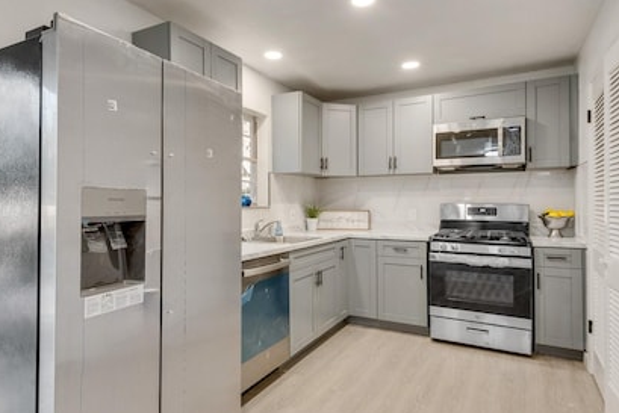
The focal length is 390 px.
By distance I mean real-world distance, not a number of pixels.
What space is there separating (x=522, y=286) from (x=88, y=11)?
366 cm

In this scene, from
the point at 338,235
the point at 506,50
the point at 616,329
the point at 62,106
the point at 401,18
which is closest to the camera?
the point at 62,106

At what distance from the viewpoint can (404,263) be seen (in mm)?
3783

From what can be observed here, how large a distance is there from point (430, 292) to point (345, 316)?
91cm

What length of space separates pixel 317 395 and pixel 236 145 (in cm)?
172

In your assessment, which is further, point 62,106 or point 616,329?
point 616,329

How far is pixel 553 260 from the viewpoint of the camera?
3.23 m

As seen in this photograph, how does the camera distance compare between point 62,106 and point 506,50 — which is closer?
point 62,106

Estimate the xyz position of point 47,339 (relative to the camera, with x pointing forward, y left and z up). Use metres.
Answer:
(1.19, 0.82, -0.41)

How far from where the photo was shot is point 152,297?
153 cm

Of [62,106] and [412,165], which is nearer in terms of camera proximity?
[62,106]

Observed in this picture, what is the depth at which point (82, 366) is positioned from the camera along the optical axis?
1266 millimetres

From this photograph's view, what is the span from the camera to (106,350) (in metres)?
1.35

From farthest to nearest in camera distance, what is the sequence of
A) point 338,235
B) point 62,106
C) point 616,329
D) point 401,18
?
point 338,235, point 401,18, point 616,329, point 62,106

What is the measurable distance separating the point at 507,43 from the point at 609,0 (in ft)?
2.61

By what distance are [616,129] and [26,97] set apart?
2651 millimetres

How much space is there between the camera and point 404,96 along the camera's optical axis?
13.8 ft

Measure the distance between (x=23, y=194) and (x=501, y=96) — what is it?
380 cm

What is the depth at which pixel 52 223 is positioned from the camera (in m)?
1.19

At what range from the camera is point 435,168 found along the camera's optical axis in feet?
13.0

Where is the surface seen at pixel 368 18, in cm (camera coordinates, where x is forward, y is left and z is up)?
(268, -40, 129)

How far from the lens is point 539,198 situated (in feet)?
12.7

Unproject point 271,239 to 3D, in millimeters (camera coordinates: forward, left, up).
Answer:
(3582, 354, -303)
